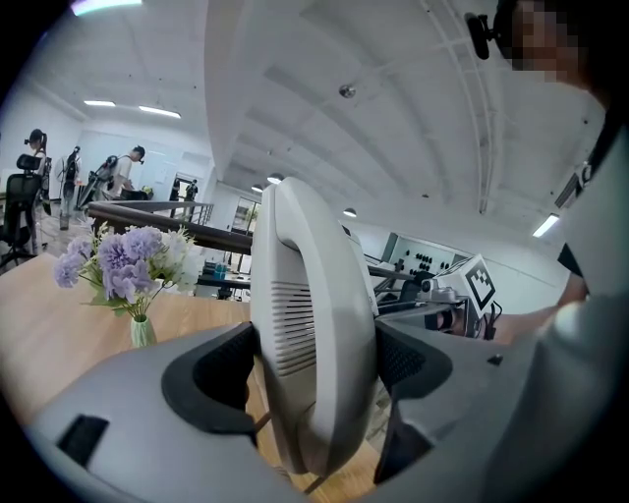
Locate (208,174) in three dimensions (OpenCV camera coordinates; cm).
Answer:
(-300.6, -222.5, 348.4)

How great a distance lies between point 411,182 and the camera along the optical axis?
3673 mm

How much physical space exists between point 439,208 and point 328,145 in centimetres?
402.4

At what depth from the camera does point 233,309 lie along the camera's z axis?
52.2 cm

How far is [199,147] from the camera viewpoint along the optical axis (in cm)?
312.7

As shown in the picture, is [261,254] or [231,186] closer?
[261,254]

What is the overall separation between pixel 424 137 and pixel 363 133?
1.295 meters

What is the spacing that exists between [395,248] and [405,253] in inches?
19.61

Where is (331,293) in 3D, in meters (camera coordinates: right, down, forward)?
(0.009, 0.020, 0.069)

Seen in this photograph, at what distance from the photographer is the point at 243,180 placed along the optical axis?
544.2 cm

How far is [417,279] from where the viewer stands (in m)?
1.370

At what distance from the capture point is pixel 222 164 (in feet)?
12.871

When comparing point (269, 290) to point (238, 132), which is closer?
point (269, 290)

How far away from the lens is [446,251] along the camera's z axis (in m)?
4.906

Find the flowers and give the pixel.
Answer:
(133, 265)

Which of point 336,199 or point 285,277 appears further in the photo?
point 336,199

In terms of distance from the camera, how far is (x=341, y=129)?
275.5cm

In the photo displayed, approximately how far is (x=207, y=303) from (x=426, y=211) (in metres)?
6.050
